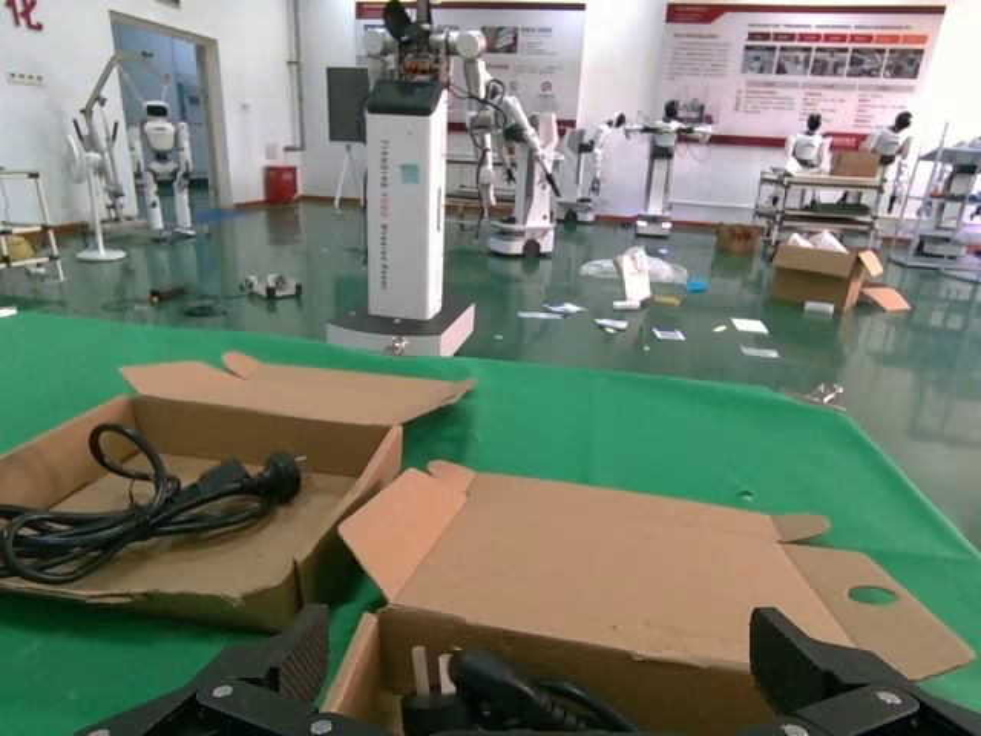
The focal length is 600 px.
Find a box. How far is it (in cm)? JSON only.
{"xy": [621, 594], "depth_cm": 32.8}
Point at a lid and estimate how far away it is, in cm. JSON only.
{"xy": [348, 397], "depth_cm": 61.8}
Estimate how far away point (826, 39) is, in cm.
577.8
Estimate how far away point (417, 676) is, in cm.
27.7
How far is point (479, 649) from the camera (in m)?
0.273
